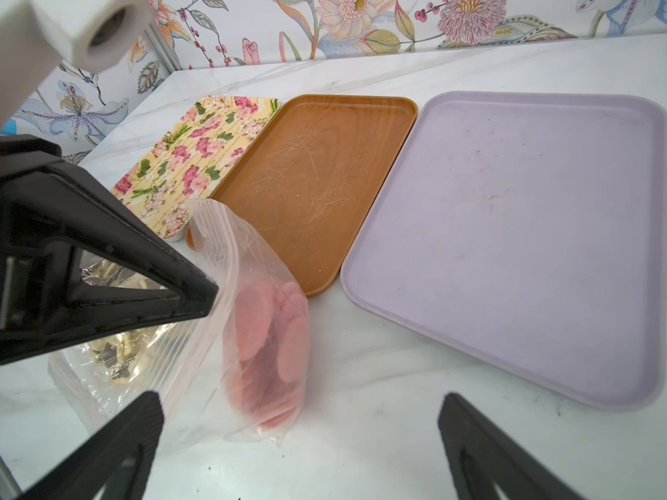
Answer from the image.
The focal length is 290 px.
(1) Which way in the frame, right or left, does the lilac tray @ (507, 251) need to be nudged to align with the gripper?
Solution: left
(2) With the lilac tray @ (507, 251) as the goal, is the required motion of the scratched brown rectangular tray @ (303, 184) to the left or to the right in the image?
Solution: right
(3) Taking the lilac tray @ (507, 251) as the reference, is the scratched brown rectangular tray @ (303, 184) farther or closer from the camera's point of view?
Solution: farther
